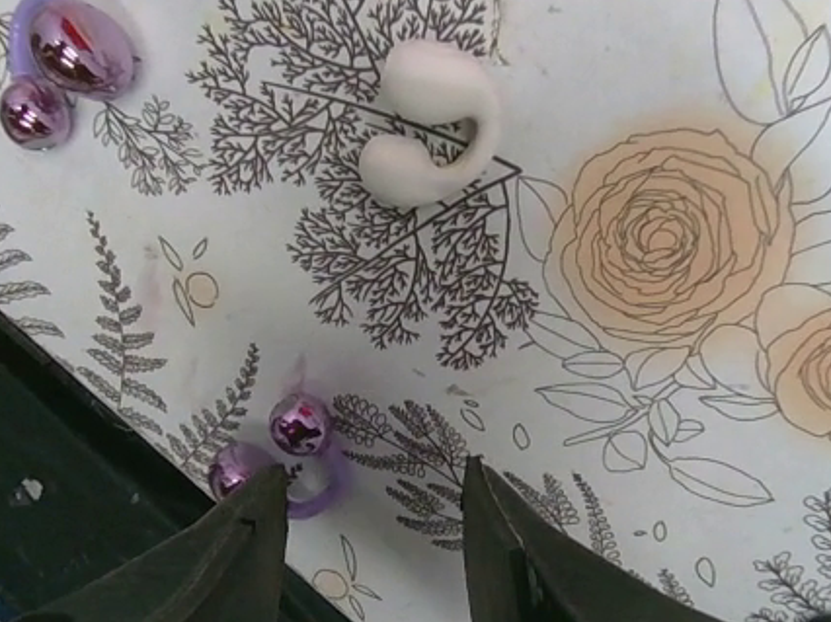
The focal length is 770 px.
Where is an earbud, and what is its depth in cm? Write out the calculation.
Pixel: (434, 84)
Endpoints: (415, 208), (456, 47)
Size in pixels = √((456 - 415)² + (208 - 47)²) = 166 px
Physical size ≈ 2.7 cm
Distance from the camera = focal length · physical size / size in pixels = 770 · 2.7 / 166 = 12.5 cm
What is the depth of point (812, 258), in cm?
13.2
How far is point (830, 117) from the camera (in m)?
0.124
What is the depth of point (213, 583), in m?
0.087
